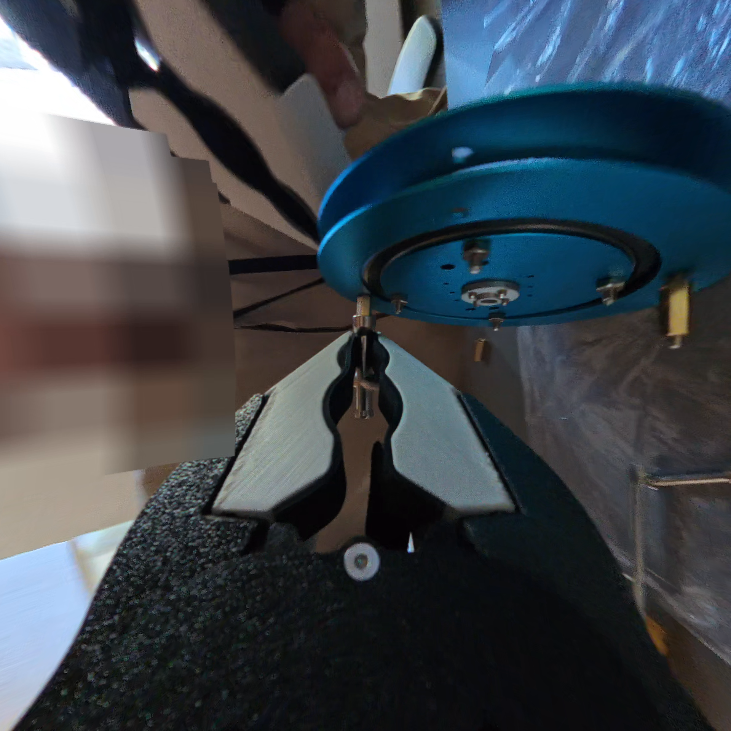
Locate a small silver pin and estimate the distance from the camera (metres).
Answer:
(362, 395), 0.134 metres

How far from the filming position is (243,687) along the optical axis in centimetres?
3.9

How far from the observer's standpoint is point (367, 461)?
0.312 m

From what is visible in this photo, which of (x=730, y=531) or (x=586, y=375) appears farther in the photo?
(x=586, y=375)

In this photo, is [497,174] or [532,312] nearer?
[497,174]

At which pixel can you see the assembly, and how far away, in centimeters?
(514,198), 6.5 centimeters

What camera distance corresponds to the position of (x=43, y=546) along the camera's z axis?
3.957ft

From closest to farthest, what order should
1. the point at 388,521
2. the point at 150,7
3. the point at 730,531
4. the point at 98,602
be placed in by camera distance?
the point at 98,602
the point at 150,7
the point at 730,531
the point at 388,521

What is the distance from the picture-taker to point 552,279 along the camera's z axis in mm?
98

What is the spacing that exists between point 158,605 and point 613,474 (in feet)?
0.566

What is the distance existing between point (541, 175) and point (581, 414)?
0.130m

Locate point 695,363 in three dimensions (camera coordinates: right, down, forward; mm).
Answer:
(114, -1, 106)

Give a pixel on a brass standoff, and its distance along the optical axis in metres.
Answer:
(363, 306), 0.130 metres

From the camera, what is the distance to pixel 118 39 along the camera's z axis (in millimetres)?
97

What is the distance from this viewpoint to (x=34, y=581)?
128.1cm

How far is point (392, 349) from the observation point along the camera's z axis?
117 mm

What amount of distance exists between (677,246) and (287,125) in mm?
106

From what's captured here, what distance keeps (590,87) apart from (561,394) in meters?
0.139

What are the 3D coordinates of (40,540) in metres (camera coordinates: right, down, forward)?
(-1.230, 0.663, 1.162)

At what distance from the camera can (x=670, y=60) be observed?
9.7 centimetres
